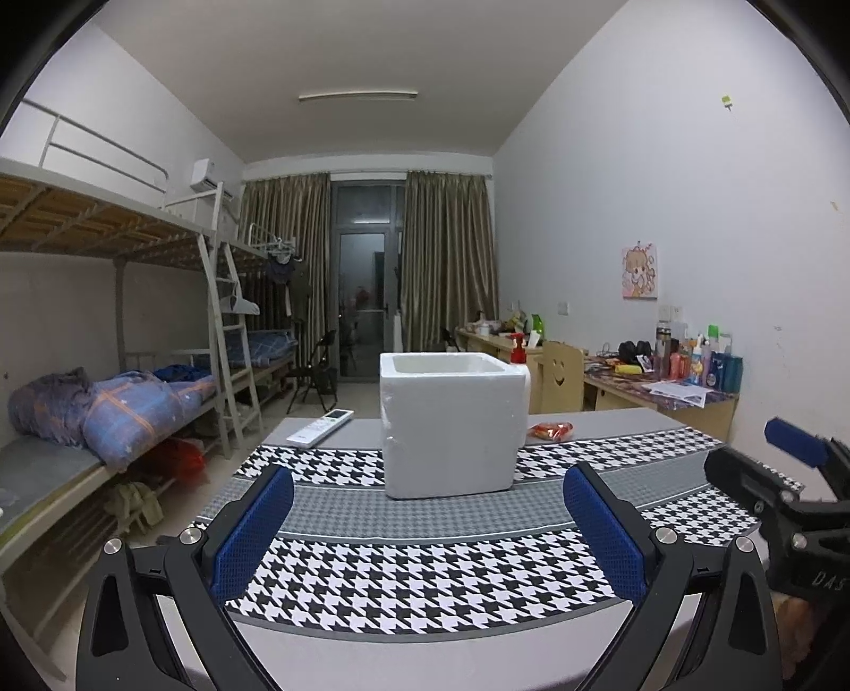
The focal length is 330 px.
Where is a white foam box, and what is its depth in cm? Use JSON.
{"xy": [452, 423], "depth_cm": 37.9}
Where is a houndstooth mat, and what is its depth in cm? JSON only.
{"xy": [425, 574], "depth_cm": 26.0}
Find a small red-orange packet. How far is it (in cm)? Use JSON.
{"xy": [551, 431], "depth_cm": 57.4}
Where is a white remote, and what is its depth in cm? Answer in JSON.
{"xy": [320, 427], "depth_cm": 58.2}
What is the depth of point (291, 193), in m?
3.49
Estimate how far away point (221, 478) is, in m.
1.62
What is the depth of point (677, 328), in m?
1.19
